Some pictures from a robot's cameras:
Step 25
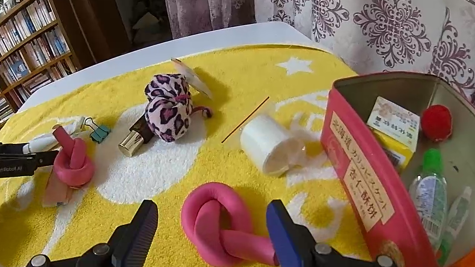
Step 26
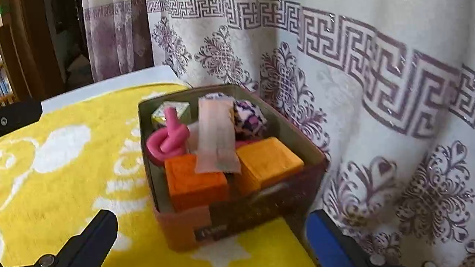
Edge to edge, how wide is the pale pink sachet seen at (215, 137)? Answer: approx. 0.039 m
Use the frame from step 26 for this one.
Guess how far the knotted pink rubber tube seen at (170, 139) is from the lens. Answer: approx. 0.261 m
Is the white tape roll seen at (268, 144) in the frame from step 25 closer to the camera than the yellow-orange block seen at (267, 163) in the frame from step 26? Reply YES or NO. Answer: YES
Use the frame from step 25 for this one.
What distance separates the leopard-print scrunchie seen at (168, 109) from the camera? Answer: approx. 0.212 m
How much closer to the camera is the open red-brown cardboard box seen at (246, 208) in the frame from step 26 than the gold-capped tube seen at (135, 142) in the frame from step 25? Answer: 0.036 m
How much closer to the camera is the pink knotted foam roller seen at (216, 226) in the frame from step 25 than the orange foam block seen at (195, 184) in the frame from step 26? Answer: 0.065 m
